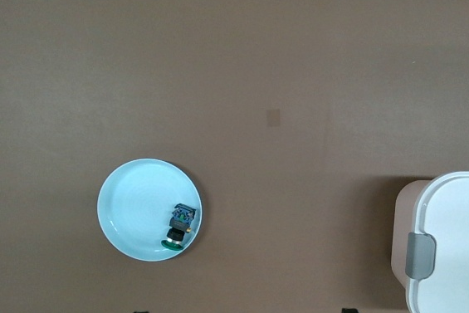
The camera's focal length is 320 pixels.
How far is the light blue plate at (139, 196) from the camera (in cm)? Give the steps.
Actual span ≈ 18.1 cm
Edge pixels: (97, 210), (201, 210)
Span in the image = 201 − 97 = 104 px
Distance = focal length × actual span ÷ span in the image = 320 × 18.1 ÷ 104 = 55.7 cm
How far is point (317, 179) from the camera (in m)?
0.584
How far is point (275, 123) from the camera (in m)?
0.571
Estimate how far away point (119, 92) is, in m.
0.560
